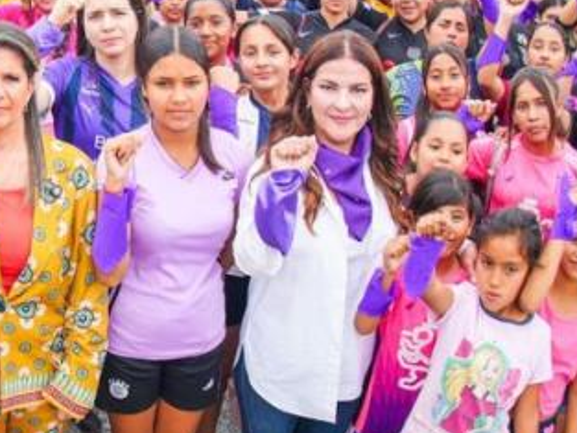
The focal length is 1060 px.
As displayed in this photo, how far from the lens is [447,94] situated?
4.57 meters

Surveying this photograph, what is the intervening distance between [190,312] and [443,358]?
0.83 metres

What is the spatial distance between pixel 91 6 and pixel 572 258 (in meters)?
1.83

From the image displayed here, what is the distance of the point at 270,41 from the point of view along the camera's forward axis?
419 cm

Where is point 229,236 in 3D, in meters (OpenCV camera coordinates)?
(-0.20, 0.07, 3.60)

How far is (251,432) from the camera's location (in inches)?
152

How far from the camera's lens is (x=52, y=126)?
3.91 meters

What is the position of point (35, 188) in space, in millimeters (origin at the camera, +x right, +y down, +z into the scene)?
(-777, -87, 3217)

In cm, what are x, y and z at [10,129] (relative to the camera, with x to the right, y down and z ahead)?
(-86, -27, 323)

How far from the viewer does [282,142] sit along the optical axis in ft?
10.6

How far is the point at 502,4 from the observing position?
600 centimetres

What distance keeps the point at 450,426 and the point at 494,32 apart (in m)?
2.86

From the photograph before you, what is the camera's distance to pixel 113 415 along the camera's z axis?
3.68 metres

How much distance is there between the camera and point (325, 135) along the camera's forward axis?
12.1 ft

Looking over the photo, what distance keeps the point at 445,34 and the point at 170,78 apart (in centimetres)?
244

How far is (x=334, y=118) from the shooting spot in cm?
362
